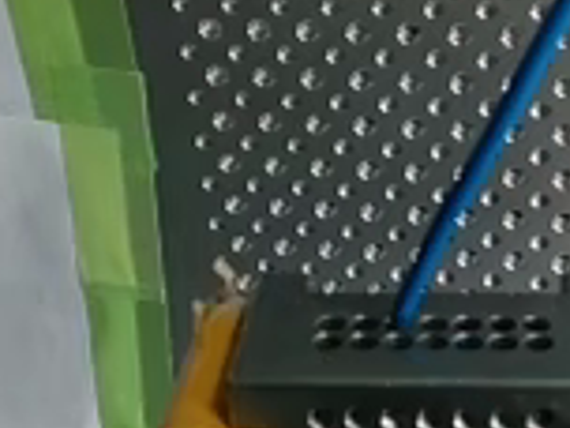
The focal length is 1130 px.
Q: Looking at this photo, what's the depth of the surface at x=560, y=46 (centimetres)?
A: ~41.1 centimetres
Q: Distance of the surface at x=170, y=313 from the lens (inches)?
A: ~20.9 inches
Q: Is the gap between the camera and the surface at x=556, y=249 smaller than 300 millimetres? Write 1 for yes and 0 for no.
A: 0
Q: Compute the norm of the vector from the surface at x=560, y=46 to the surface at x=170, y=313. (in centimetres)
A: ~22.3 centimetres
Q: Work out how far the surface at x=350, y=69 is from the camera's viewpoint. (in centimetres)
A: ~44.1 centimetres
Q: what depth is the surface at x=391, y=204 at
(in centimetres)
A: ~46.7 centimetres
